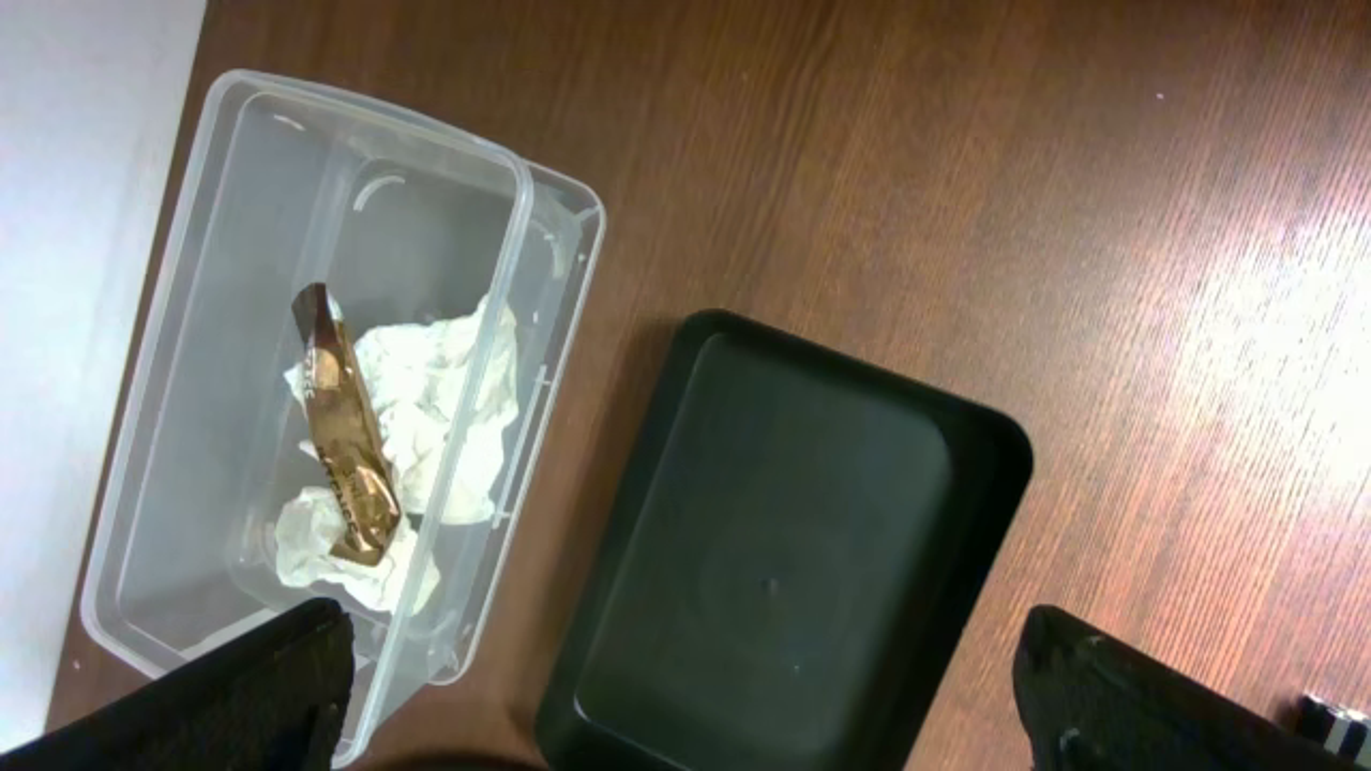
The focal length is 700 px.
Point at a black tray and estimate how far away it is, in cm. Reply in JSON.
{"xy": [821, 489], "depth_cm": 38.4}
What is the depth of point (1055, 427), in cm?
36.1
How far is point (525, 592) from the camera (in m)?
0.429
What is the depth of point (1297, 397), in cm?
33.6
